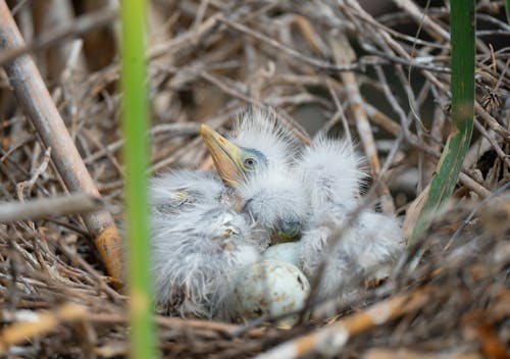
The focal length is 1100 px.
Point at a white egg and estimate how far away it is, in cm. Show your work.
Location: (269, 291)
Endpoints: (232, 297), (309, 285)
Size in pixels = √((309 − 232)² + (297 − 285)²) = 78 px
Physical size ≈ 3.9 cm
Depth = focal length × physical size / size in pixels = 1100 × 3.9 / 78 = 55.0 cm
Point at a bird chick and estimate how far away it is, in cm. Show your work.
Location: (337, 222)
Endpoints: (324, 137), (355, 290)
Size in pixels = √((355 − 324)² + (290 − 137)²) = 156 px
Physical size ≈ 8.2 cm
Depth = focal length × physical size / size in pixels = 1100 × 8.2 / 156 = 57.8 cm
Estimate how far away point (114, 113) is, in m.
0.822
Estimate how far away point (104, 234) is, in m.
0.620
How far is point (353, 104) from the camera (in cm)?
76.8
